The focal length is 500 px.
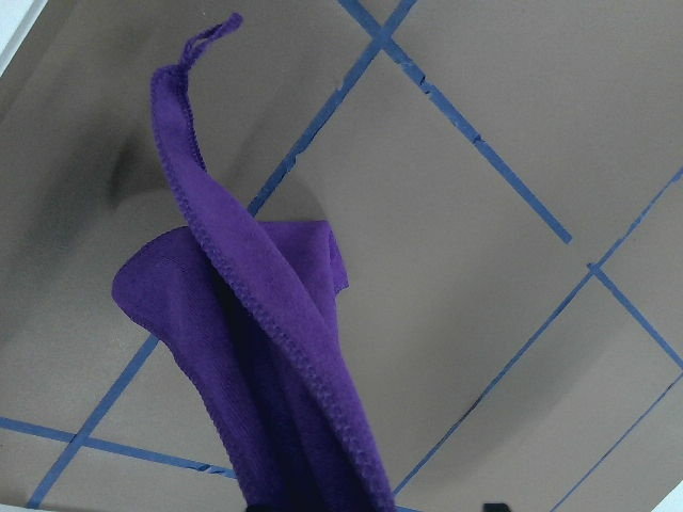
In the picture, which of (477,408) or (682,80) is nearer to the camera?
(682,80)

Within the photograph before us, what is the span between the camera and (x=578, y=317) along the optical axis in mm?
625

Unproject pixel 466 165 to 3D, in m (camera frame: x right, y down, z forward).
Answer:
(0.111, -0.083, 0.442)

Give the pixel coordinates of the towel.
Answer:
(268,364)

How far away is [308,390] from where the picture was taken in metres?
0.187

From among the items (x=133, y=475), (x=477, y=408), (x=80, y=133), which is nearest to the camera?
(x=80, y=133)

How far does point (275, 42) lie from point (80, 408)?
1.045 feet

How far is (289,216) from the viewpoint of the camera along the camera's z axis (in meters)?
0.394

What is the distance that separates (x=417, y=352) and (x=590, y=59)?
0.326 m

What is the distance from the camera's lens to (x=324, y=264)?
355mm

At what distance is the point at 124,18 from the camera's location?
0.290m

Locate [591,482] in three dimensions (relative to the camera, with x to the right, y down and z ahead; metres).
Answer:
(0.445, 0.399, 0.881)

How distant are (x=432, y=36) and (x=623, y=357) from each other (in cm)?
58.0

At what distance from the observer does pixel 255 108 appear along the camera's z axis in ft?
1.130

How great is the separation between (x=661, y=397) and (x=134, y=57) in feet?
3.044

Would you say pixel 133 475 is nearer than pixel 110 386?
No

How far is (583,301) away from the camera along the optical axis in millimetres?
613

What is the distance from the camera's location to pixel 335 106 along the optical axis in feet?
1.205
